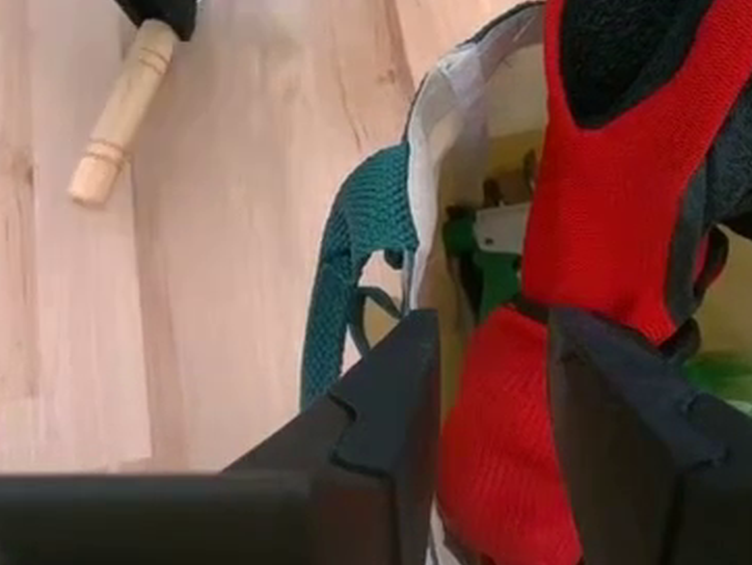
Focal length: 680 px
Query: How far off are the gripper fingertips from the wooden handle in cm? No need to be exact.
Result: 26
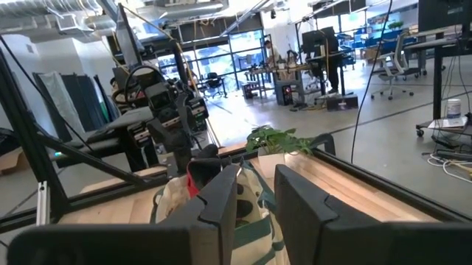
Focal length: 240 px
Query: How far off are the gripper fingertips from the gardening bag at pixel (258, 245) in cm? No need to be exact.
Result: 17
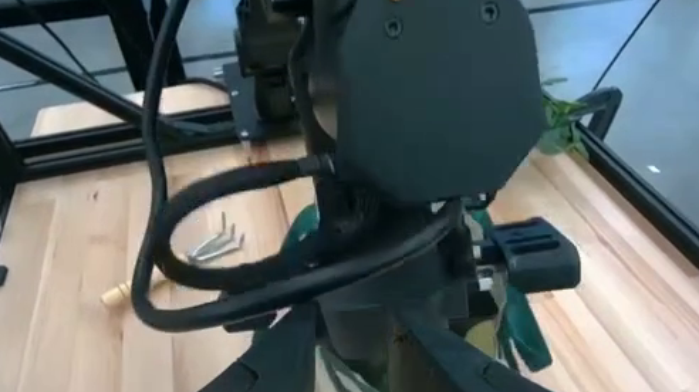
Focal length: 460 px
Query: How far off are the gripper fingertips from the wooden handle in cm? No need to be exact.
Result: 40
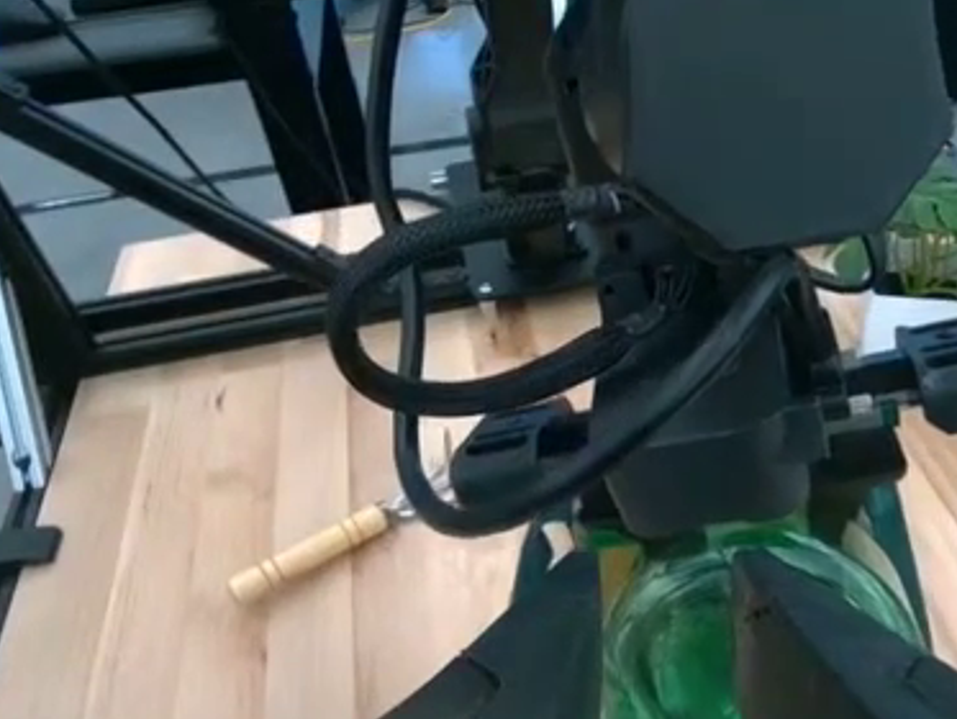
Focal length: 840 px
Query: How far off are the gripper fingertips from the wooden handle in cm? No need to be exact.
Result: 40
